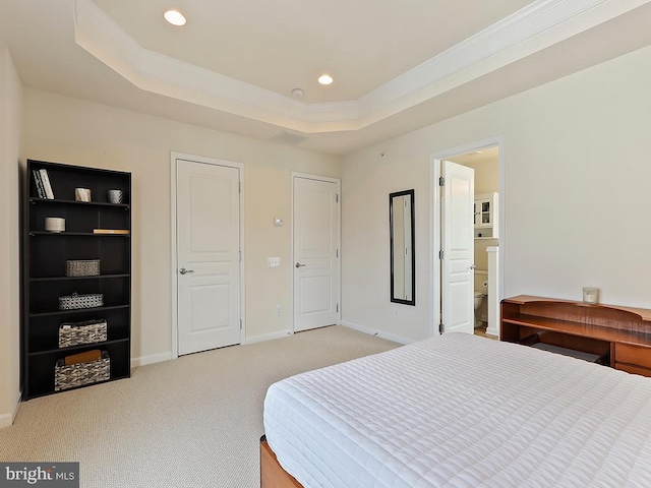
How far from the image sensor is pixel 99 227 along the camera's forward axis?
3.16 metres

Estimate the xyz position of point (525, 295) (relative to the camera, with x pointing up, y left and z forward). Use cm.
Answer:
(-46, -180, 296)

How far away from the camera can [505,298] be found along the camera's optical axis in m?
3.09

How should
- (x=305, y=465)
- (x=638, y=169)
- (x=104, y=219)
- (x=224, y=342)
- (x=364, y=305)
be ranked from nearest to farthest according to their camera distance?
(x=305, y=465)
(x=638, y=169)
(x=104, y=219)
(x=224, y=342)
(x=364, y=305)

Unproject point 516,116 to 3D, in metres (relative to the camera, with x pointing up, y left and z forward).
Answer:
(1.18, -1.76, 3.03)

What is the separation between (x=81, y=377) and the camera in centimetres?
286

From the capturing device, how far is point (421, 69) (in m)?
3.06

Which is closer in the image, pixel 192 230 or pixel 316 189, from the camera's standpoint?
pixel 192 230

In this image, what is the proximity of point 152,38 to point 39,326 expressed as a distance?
8.62 feet

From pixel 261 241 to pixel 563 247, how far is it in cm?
320

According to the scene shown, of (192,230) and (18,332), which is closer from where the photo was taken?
(18,332)

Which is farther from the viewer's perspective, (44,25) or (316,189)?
(316,189)

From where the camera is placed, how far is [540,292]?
2.87m

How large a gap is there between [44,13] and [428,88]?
2.87 metres

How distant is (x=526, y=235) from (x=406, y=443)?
2614 millimetres

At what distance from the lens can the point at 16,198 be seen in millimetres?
2520

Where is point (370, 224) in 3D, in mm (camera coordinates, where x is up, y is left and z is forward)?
(277, -633, 4586)

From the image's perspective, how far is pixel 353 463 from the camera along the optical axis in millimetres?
979

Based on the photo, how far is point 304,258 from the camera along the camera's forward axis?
15.3ft

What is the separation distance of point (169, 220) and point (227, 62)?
5.62ft

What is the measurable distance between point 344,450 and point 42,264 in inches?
125

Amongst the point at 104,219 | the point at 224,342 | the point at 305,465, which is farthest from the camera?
the point at 224,342

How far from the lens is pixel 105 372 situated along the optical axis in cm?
296
